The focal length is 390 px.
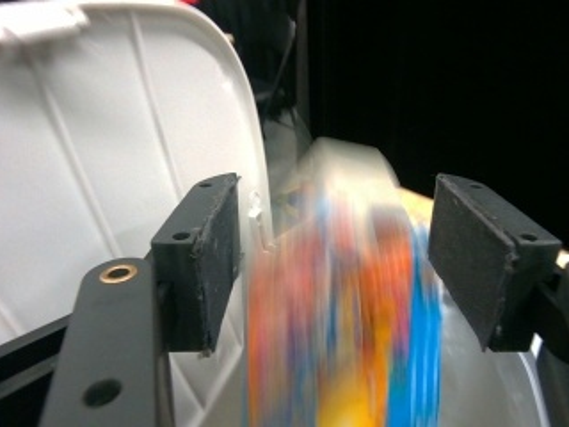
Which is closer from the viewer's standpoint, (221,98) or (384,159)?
(221,98)

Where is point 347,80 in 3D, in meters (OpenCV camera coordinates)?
(0.248, -0.518, 1.494)

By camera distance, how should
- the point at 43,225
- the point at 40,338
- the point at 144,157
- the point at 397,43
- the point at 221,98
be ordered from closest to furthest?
the point at 40,338 < the point at 43,225 < the point at 144,157 < the point at 221,98 < the point at 397,43

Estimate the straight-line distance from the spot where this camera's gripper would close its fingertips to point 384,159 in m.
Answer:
1.444

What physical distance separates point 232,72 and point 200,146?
0.034 metres

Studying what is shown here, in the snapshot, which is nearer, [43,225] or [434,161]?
[43,225]

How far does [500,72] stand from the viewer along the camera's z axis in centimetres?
100.9

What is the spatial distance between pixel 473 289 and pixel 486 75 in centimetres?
115.9

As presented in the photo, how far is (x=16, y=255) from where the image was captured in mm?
98

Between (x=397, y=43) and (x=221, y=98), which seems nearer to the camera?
(x=221, y=98)

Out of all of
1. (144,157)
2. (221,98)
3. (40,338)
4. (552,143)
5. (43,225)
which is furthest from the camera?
(552,143)

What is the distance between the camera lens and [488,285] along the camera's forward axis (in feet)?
0.279

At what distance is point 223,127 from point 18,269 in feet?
0.291

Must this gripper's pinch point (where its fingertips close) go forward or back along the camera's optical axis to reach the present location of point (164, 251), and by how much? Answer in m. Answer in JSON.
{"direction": "back", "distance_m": 0.033}

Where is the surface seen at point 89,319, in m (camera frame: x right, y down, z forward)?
(-0.032, 0.017, 0.065)

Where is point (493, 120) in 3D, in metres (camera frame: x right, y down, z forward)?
(0.600, -0.268, 1.067)

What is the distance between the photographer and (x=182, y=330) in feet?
0.273

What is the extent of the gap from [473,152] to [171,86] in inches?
47.60

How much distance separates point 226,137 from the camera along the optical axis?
16.3 centimetres

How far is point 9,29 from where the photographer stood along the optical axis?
0.084m

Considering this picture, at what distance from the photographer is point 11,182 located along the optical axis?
0.094 m

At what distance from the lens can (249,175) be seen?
0.181m

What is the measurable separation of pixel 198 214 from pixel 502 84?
3.821ft

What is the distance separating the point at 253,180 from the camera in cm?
18.5

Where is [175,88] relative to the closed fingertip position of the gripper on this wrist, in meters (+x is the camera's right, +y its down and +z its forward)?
(-0.054, -0.045, 0.023)

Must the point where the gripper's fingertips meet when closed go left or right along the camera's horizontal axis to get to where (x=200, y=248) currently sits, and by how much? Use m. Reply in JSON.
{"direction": "left", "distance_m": 0.034}

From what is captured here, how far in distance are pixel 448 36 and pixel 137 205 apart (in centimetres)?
122.8
